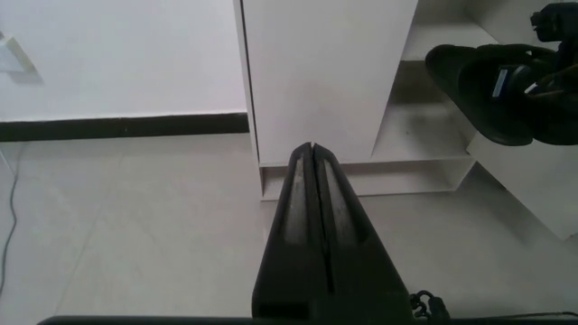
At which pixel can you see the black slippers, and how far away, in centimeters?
(489, 81), 32.2 centimeters

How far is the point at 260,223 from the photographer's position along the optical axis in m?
0.605

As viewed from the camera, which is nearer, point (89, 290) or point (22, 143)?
point (89, 290)

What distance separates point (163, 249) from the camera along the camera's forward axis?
57.1 cm

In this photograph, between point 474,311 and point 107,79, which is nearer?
point 474,311

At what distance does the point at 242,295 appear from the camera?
519 millimetres

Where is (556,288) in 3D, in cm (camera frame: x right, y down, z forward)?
(49.6, 22.7, 53.0)

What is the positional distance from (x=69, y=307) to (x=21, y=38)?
0.524 meters

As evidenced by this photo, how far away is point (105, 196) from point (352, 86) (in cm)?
57.6

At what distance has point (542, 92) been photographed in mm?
289

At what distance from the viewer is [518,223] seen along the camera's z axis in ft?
2.001

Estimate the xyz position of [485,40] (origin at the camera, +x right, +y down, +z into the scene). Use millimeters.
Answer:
(343, -216, 500)

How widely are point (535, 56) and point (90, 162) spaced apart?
2.767ft

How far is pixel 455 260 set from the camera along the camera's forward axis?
56.2cm

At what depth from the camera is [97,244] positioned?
57.9cm

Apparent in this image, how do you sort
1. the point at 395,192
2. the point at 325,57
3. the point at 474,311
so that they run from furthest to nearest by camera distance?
1. the point at 395,192
2. the point at 474,311
3. the point at 325,57

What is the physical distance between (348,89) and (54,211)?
657 mm

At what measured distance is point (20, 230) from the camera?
0.601 metres
